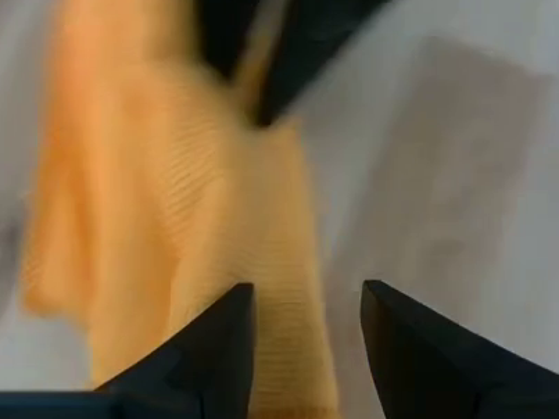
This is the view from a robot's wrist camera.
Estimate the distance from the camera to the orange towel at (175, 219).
12.2 centimetres
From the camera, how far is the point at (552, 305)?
14.7 centimetres
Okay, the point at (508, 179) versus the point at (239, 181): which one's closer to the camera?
the point at (239, 181)
